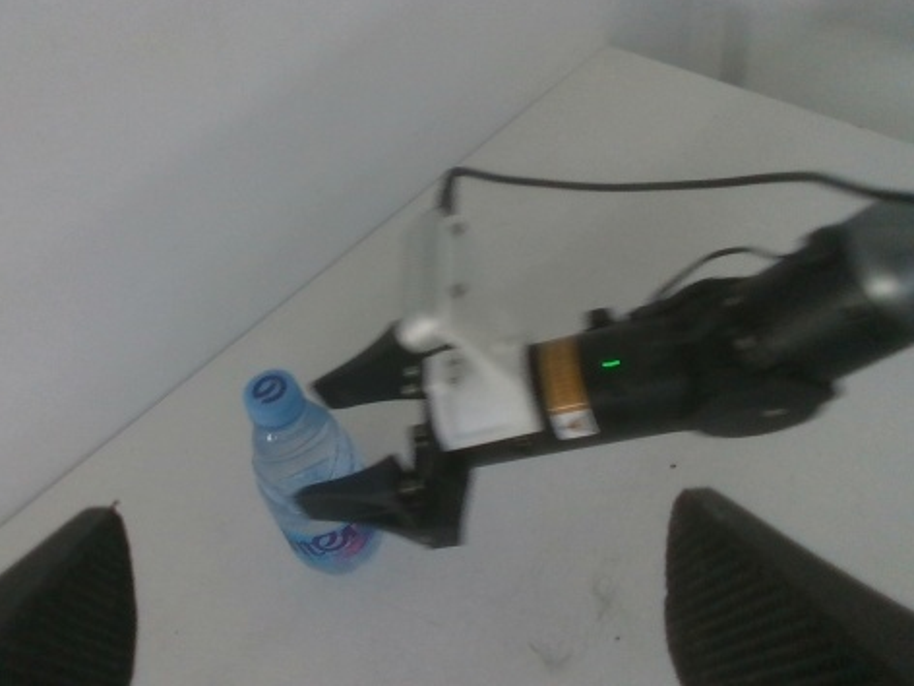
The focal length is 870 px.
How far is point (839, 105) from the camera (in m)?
0.936
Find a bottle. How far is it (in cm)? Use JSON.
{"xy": [304, 471], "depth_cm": 49.3}
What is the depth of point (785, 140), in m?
0.735
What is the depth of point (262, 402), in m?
0.475
